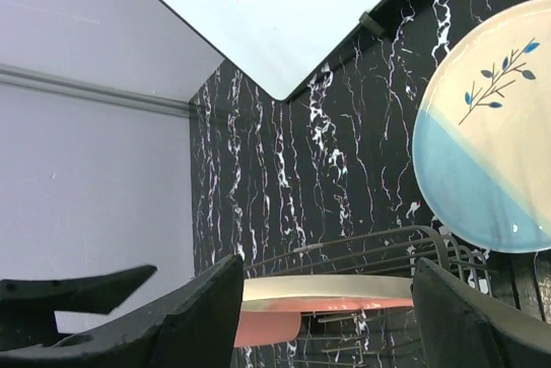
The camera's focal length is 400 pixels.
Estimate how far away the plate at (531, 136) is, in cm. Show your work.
Actual span ≈ 20.5 cm
Edge pixels: (531, 1), (531, 251)
Apparent span = 251 - 1 = 250 px
Distance = focal length × actual span / apparent span = 400 × 20.5 / 250 = 32.8 cm
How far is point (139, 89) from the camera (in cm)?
90.7
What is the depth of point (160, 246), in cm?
89.3
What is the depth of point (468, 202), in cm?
36.6
